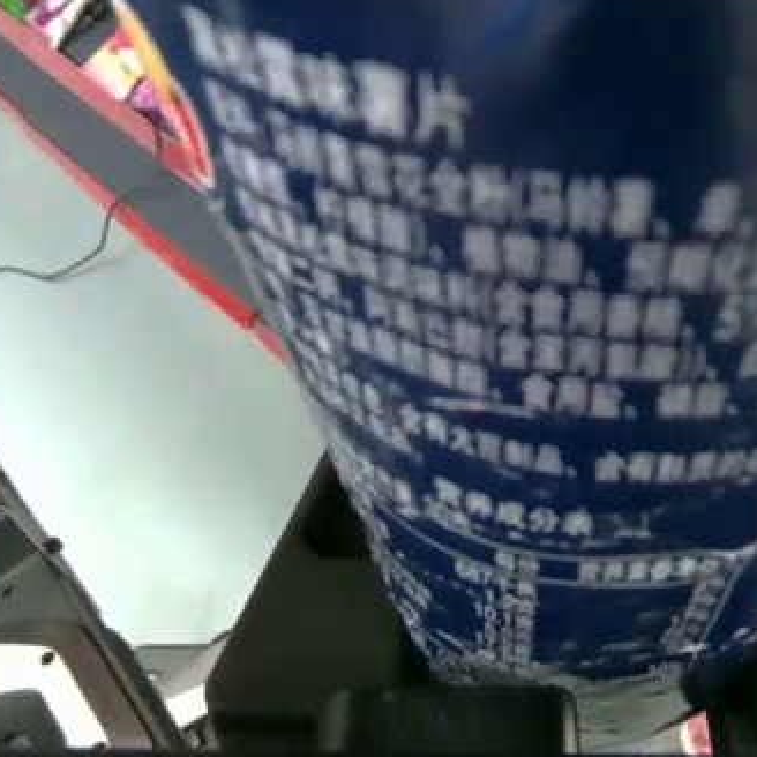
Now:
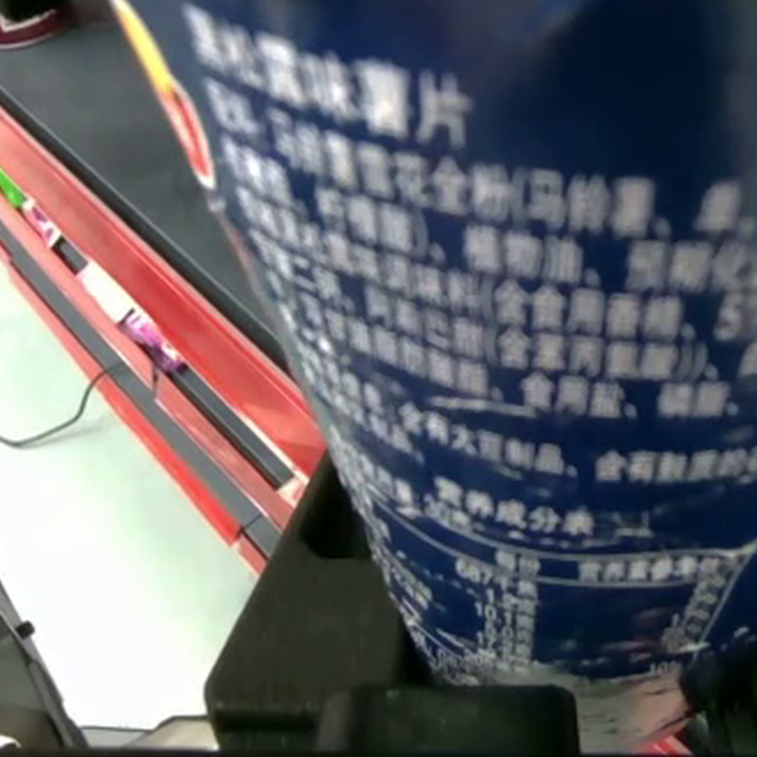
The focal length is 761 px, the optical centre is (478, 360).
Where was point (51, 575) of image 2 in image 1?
[94, 377]
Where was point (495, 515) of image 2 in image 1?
on the gripper
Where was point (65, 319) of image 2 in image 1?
[78, 158]
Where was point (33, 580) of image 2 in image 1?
[79, 383]
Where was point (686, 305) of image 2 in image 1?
on the gripper
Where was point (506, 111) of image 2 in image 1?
on the gripper
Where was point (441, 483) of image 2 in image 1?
on the gripper
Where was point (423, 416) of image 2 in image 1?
on the gripper
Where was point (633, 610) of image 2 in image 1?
on the gripper
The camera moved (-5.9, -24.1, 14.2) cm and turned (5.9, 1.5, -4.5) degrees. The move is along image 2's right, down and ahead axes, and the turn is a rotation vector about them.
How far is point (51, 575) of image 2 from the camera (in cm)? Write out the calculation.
Same point in image 1: (94, 377)
Lens distortion: small
Without the rotation = (94, 377) rotated by (-5.9, -1.5, 4.5) degrees = (63, 425)
Disparity in y = 425 - 575 = -150 px
Pixels from centre = 425 - 360 = 65 px
Depth = (focal length * move down - pixels from centre * move ahead) / disparity = (761 * (-24.1) - 65 * 14.2) / (-150) = (-18340.1 - 923) / (-150) = -19263.1 / (-150) = 128.4 cm
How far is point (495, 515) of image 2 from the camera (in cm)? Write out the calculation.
Same point in image 1: it moves with the camera, so can't triangulate
Estimated depth: about 5.8 cm
